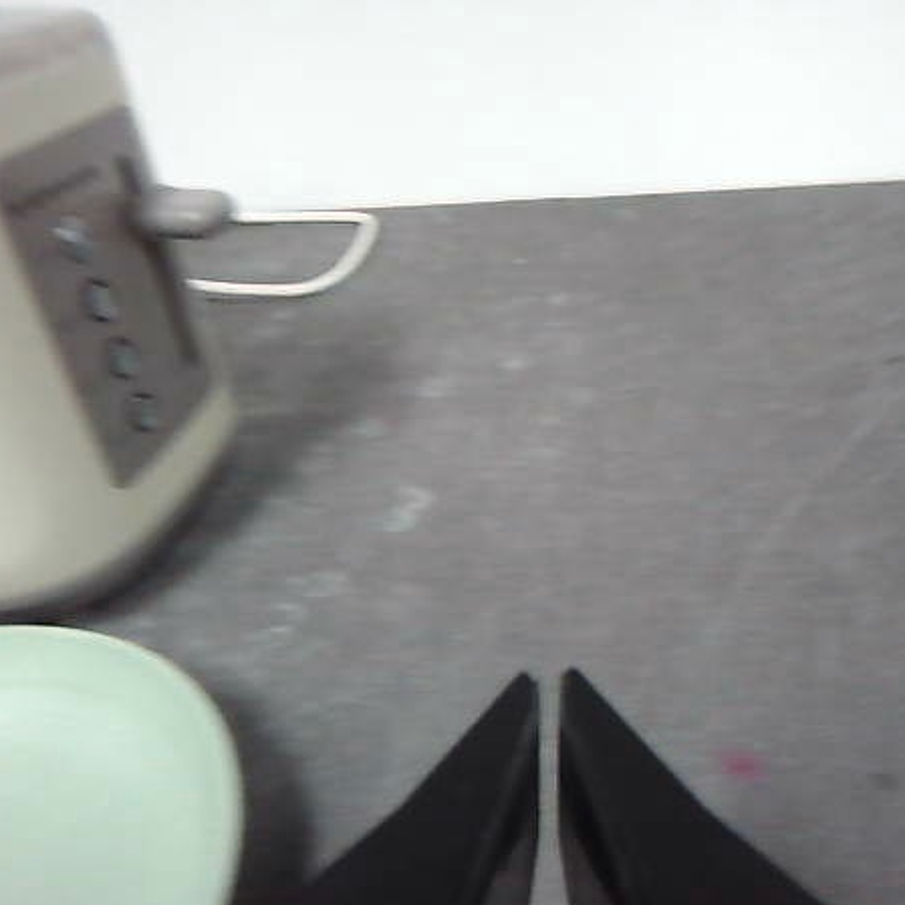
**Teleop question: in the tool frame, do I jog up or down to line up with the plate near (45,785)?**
down

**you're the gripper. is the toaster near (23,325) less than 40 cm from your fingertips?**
yep

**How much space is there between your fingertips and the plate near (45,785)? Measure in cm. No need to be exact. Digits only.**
20

